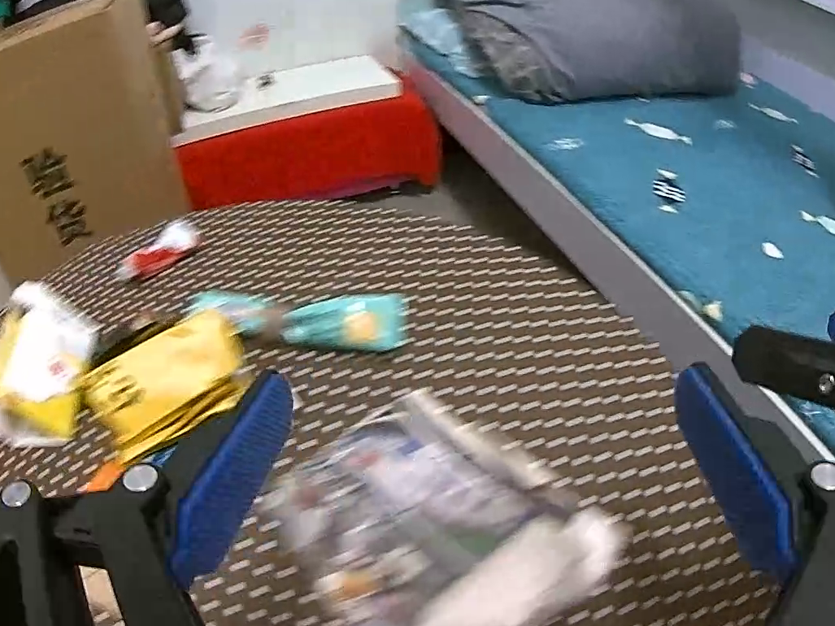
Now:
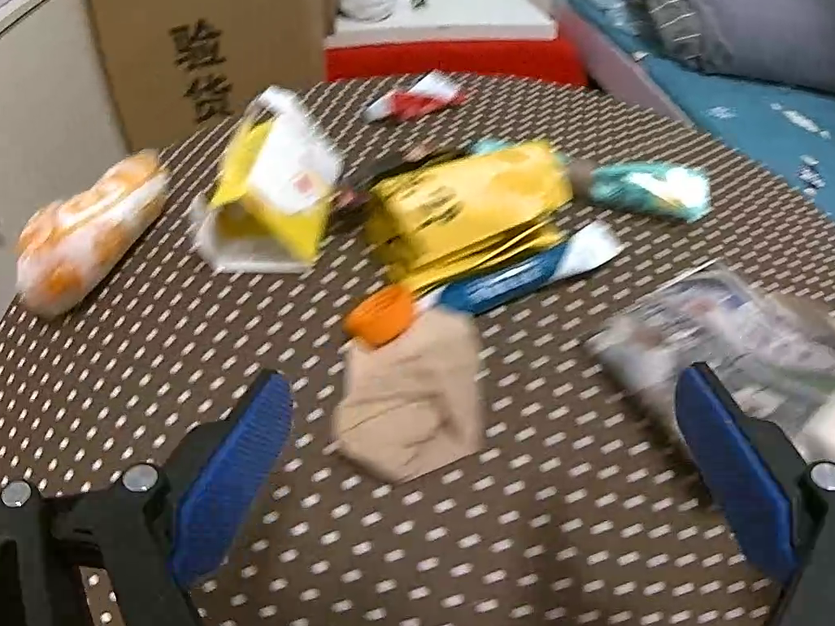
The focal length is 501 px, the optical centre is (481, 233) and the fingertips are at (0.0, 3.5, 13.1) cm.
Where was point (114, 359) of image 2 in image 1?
out of view
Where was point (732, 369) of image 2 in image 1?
[391, 526]
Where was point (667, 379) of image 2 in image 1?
[316, 540]
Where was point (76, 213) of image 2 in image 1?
out of view
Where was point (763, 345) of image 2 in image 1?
[436, 495]
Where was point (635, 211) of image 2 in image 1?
[333, 349]
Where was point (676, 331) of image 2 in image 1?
[335, 489]
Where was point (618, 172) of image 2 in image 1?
[312, 312]
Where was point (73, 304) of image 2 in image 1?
out of view
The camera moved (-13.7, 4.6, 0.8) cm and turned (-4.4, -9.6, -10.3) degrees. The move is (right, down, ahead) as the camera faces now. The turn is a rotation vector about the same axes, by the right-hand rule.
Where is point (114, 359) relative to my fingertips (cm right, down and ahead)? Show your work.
Match in image 1: out of view, so can't triangulate
Depth ≈ 18.4 cm
Right of the camera ≈ -17.4 cm
Down from the camera ≈ 6.0 cm
From the fingertips = (right, down, depth) - fingertips = (-17.4, 6.0, 18.4) - (0.0, 3.5, 13.1) = (-17.4, 2.5, 5.3) cm
Is that point where the fingertips would close? no
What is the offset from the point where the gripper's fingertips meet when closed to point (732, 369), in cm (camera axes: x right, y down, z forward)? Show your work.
Match in image 1: (391, 526)
Lens distortion: too large to triangulate
Depth ≈ 19.0 cm
Right of the camera ≈ 10.8 cm
Down from the camera ≈ 5.8 cm
From the fingertips = (right, down, depth) - fingertips = (10.8, 5.8, 19.0) - (0.0, 3.5, 13.1) = (10.8, 2.3, 5.9) cm
Is that point where the fingertips would close? no
